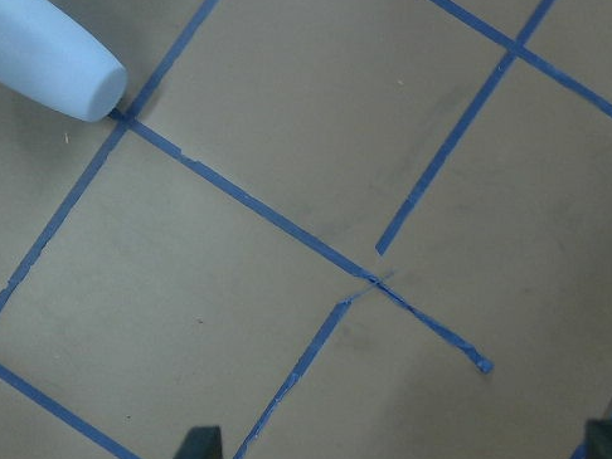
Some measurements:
**Question:** Tell me the distance between the camera and the cup at <17, 35>.
A. 86.1 cm
B. 11.2 cm
C. 22.1 cm
D. 43.6 cm
**Answer:** D

**Question:** Is the cup at <17, 35> rightward of where the gripper currently is?
A. No
B. Yes
**Answer:** A

**Question:** As viewed from the wrist camera, by how much is the cup at <17, 35> above or below the gripper's line?
A. 17.1 cm up
B. 17.1 cm down
**Answer:** A

